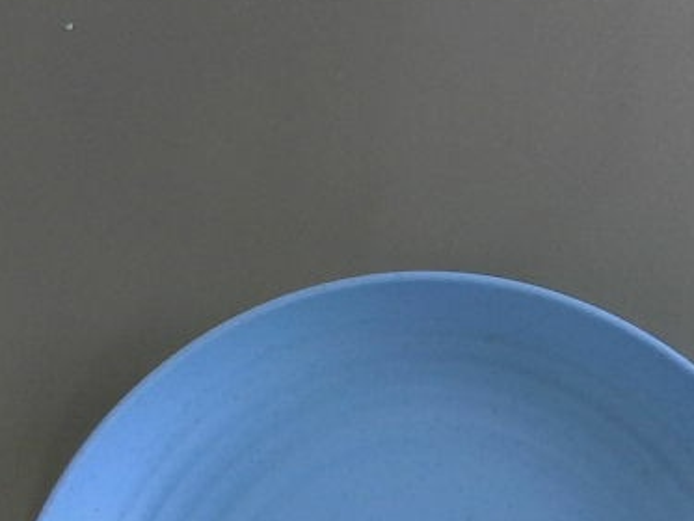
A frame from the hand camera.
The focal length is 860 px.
Find the distance between the point at (555, 319) and the camera.
~9.1 in.
Estimate, in the real 3D scene, the distance from the point at (399, 391) to the point at (579, 110).
~4.2 in.
Tell me the distance between the point at (179, 335) and the point at (434, 155).
~3.9 in.
camera to the point at (434, 155) distance pls
~10.8 in.
Estimate how far from the lens the point at (399, 391) is.
~9.9 in.
